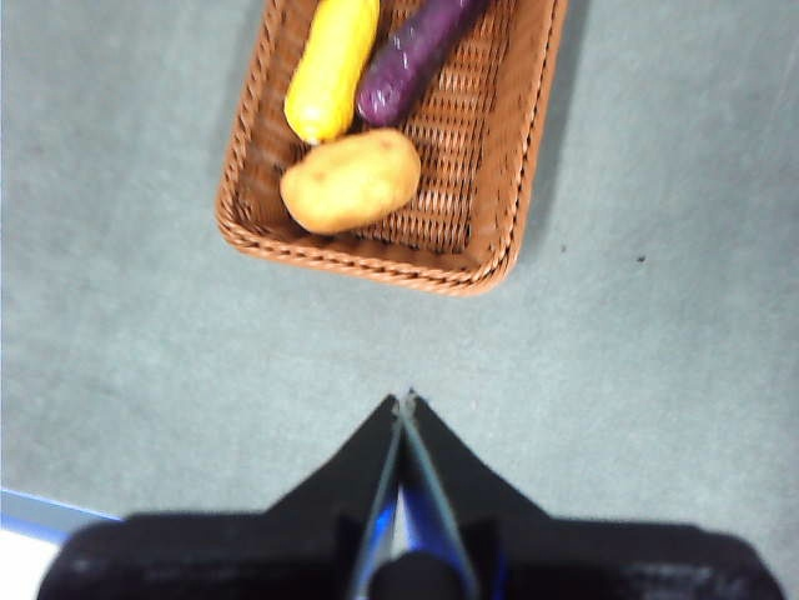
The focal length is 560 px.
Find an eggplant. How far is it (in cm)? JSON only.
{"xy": [411, 56], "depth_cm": 37.3}
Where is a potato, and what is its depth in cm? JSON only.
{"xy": [350, 183], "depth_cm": 34.9}
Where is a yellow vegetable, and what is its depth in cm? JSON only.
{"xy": [331, 65], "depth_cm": 37.6}
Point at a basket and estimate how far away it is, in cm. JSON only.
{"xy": [456, 169], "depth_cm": 40.6}
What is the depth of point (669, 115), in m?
0.408
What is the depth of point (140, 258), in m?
0.423
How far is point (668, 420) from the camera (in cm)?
38.3
